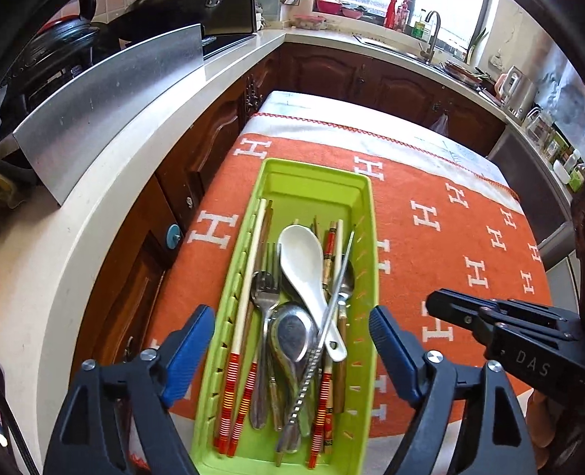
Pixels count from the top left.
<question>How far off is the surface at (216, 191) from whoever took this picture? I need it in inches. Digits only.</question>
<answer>11</answer>
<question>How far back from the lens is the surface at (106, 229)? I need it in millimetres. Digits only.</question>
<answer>145</answer>
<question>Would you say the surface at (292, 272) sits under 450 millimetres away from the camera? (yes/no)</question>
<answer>yes</answer>
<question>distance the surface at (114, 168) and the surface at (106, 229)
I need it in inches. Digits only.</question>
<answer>2</answer>
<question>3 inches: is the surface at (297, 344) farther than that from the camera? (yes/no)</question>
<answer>yes</answer>
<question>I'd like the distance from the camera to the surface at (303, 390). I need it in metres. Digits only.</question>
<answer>0.14</answer>
